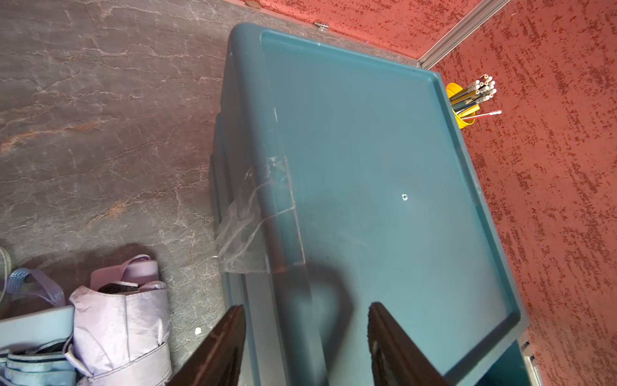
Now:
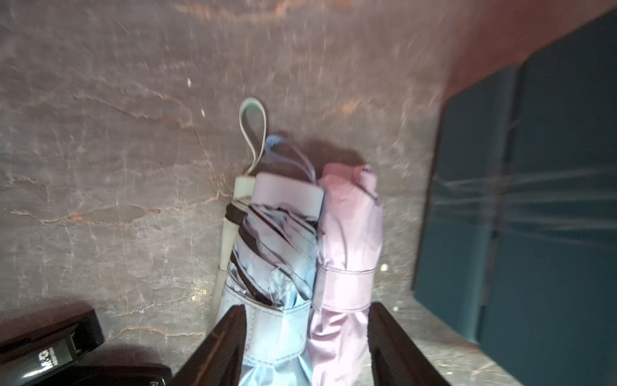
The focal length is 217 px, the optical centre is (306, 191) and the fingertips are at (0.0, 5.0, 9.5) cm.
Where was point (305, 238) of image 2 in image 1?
[31, 372]
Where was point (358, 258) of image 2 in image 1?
[122, 351]
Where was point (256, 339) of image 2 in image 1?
out of view
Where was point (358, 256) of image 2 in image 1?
[121, 350]
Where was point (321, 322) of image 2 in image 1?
out of view
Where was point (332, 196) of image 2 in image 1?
[77, 309]
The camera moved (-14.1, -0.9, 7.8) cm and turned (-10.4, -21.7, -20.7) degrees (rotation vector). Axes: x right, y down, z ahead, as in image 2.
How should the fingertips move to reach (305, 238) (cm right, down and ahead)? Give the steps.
Same point in image 1: (31, 372)
Lens distortion: small
Corrected for the turn = (31, 372) rotated by (10.4, 21.7, 20.7) degrees = (169, 217)
Disparity in x = 169 - 305 = -136 px
Pixels from centre = 169 - 306 = -137 px
Depth = (focal length * move right - pixels from centre * move ahead) / disparity = (217 * (-14.1) - (-137) * 7.8) / (-136) = (-3059.7 - (-1068.6)) / (-136) = -1991.1 / (-136) = 14.6 cm
Right of the camera ~ -0.1 cm
Down from the camera ~ 3.0 cm
Offset = (right, down, depth) - fingertips = (-0.1, 3.0, 14.6) - (0.0, 5.0, 9.5) = (-0.1, -2.0, 5.1) cm
Between the fingers? no
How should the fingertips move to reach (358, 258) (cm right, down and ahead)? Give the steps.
Same point in image 1: (122, 351)
Lens distortion: small
Corrected for the turn = (122, 351) rotated by (10.4, 21.7, 20.7) degrees = (215, 231)
Disparity in x = 215 - 358 = -143 px
Pixels from centre = 215 - 306 = -91 px
Depth = (focal length * move right - pixels from centre * move ahead) / disparity = (217 * (-14.1) - (-91) * 7.8) / (-143) = (-3059.7 - (-709.8)) / (-143) = -2349.9 / (-143) = 16.4 cm
Right of the camera ~ 4.0 cm
Down from the camera ~ 4.8 cm
Offset = (right, down, depth) - fingertips = (4.0, 4.8, 16.4) - (0.0, 5.0, 9.5) = (4.0, -0.2, 6.9) cm
Between the fingers? no
